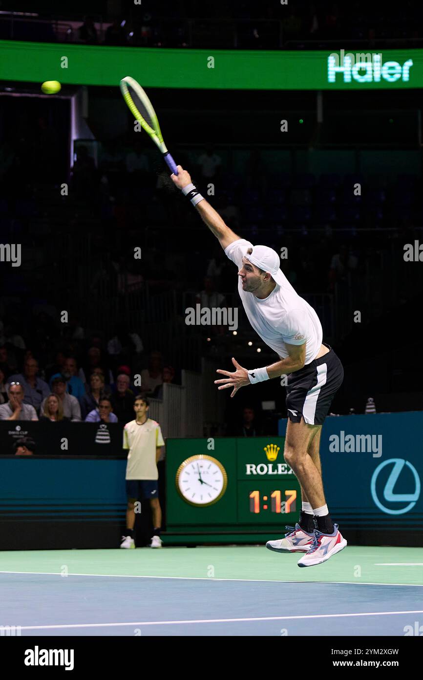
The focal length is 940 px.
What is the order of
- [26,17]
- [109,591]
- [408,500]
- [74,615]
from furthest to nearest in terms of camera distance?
[26,17]
[408,500]
[109,591]
[74,615]

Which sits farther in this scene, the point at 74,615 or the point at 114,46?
the point at 114,46

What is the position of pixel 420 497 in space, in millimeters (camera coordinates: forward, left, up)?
(13297, -2948, -2224)

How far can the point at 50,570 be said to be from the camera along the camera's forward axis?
31.2ft

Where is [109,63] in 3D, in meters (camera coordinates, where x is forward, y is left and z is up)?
(23.17, 2.52, 6.78)

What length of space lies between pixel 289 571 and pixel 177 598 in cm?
285

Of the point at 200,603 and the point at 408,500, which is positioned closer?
the point at 200,603

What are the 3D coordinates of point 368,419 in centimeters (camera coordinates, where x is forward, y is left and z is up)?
(1396, -232, -118)

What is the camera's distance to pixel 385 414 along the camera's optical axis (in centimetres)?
1375

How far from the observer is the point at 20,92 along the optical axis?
86.8ft

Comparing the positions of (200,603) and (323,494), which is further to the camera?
(323,494)

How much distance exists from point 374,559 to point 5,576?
14.3 ft

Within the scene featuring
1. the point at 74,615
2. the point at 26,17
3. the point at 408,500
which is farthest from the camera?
the point at 26,17

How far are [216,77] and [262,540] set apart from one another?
1316 cm

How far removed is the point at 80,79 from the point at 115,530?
1281 cm

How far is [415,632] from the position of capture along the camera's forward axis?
4402 millimetres

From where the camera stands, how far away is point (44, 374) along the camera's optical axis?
690 inches

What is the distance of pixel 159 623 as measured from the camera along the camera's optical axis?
4.79 meters

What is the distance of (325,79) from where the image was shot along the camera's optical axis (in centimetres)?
2356

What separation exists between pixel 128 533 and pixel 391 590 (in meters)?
7.98

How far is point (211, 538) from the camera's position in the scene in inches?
570

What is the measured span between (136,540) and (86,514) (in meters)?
0.95

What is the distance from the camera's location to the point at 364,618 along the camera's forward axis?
16.4ft
